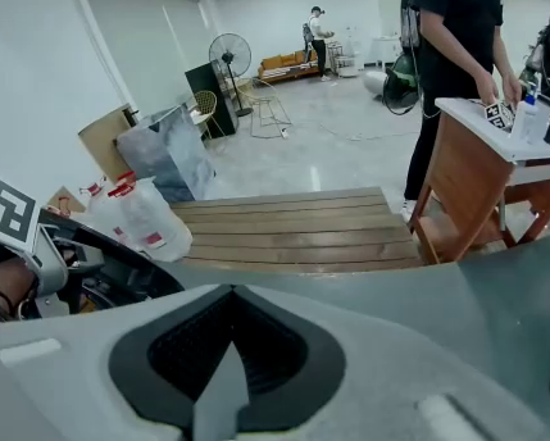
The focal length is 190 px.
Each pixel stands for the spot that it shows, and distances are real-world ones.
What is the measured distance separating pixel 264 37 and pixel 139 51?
3.772 m

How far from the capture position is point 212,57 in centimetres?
238.8

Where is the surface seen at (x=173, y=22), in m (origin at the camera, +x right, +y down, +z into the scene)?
(-1.466, -3.133, 1.798)

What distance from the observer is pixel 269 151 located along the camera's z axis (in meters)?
2.000

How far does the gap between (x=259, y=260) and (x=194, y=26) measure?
439.1cm

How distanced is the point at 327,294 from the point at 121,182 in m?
0.966

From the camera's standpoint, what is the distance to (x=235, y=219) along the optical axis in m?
1.192

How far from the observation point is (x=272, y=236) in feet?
3.401

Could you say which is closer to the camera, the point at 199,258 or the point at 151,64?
the point at 199,258

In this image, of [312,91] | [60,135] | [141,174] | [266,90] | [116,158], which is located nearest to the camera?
[60,135]

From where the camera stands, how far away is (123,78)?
122.3 cm

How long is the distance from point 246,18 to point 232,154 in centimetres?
430.0

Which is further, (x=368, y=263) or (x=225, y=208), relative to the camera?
(x=225, y=208)

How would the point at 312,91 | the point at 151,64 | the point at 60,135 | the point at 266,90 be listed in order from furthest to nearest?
the point at 266,90 → the point at 312,91 → the point at 151,64 → the point at 60,135

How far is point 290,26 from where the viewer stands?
133.38 inches

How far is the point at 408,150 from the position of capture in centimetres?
165.7

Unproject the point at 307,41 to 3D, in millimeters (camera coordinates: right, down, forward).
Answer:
(886, -3756, 3142)

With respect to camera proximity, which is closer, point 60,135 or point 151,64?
point 60,135

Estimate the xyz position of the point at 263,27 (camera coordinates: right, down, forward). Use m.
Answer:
(-0.044, -4.739, 3.399)

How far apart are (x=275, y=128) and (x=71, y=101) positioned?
7.411 feet

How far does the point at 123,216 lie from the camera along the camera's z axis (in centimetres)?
71.9

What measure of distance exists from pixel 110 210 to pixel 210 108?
78.25 inches

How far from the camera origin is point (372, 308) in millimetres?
606
